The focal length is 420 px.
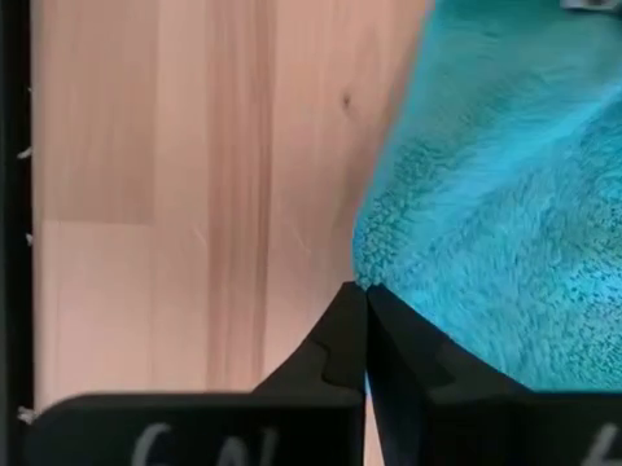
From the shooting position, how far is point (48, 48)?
17.0 centimetres

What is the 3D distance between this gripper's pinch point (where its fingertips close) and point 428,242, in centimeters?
5.9

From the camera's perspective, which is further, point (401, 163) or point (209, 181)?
point (209, 181)

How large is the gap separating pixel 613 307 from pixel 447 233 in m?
0.079

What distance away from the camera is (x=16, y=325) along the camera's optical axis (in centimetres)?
17.9

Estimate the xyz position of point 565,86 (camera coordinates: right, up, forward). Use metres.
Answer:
(0.100, 0.058, 0.158)

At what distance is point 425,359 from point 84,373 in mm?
167

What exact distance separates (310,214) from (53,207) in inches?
4.13

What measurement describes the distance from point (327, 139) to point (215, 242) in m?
0.063

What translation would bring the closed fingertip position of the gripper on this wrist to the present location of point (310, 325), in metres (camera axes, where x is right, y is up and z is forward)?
(-0.016, -0.020, 0.070)

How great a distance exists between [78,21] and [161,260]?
0.101 meters

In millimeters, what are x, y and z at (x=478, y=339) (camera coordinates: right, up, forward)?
(68, -43, 165)

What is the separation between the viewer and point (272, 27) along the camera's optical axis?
169 mm

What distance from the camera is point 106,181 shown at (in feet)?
0.571

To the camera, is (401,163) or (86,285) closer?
(401,163)

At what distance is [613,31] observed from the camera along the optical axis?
0.159m

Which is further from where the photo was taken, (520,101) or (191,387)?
(191,387)

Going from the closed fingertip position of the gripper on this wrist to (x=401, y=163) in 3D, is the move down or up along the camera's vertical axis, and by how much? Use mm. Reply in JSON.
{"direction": "up", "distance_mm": 45}

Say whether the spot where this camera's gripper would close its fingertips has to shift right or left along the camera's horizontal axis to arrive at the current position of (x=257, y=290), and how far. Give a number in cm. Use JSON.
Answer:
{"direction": "left", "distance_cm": 3.8}

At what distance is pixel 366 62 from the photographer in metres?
0.170

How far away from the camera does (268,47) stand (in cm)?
16.9

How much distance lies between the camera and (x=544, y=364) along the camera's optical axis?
166mm

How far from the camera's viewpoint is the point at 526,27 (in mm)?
162

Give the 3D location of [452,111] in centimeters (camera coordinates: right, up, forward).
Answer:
(5.5, 4.7, 15.8)

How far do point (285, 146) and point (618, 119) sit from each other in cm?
13.5
